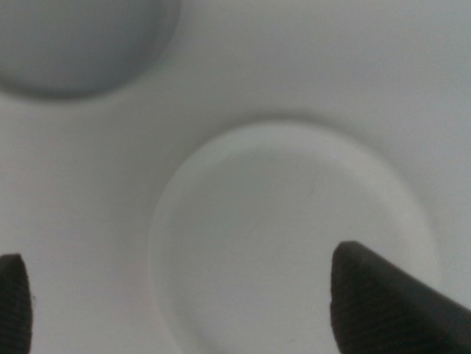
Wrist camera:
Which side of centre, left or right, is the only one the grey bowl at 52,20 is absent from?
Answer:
Right
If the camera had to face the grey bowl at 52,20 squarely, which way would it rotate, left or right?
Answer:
Left
